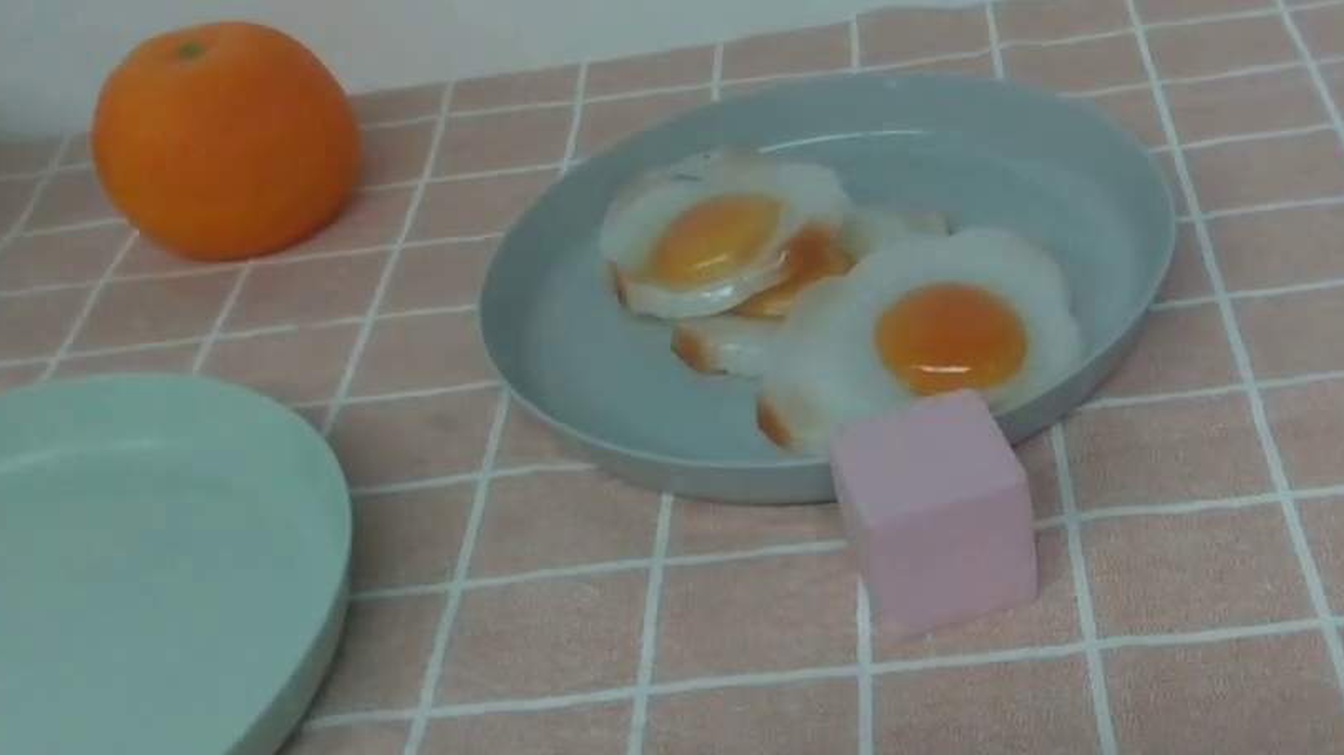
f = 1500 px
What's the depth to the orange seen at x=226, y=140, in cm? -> It's 44.4 cm away.
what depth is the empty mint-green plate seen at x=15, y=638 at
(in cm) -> Close to 35.9 cm.
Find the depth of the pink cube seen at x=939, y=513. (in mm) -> The camera is 297 mm from the pink cube seen at x=939, y=513.
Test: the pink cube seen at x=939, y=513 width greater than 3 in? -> No
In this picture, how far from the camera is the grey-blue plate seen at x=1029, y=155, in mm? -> Approximately 446 mm.
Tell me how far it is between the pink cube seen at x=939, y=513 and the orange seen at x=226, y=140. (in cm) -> The distance is about 27.6 cm.
